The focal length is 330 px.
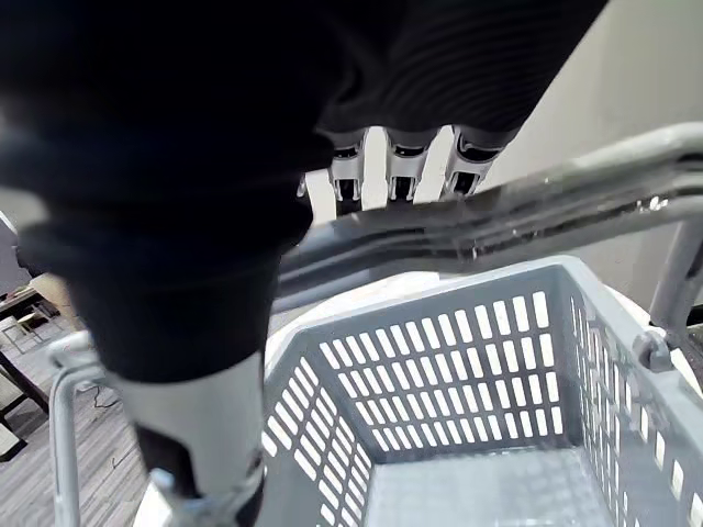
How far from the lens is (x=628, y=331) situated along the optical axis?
6.12 inches

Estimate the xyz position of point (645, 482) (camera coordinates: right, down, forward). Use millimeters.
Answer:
(153, 104, 163)

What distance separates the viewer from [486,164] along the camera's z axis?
0.122m

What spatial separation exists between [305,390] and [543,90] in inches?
11.51

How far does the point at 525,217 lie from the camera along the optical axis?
80 mm

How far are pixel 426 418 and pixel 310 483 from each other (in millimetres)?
133

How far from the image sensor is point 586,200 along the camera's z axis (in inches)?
2.97

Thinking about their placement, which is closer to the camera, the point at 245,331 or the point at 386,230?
the point at 245,331

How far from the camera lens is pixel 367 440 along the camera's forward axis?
375 millimetres

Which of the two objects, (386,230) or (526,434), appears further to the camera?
(526,434)

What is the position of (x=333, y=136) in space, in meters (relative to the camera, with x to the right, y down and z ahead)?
(-0.003, -0.049, 0.116)

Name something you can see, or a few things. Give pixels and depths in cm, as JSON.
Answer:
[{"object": "handle", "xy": [527, 214], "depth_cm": 7.9}]

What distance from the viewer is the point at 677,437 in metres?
0.118

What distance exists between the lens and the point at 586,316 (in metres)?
0.207

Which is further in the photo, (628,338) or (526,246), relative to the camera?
(628,338)

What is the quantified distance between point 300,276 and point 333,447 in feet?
0.920

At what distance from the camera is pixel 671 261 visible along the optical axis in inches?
4.50

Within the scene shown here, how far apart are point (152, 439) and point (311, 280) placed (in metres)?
0.055
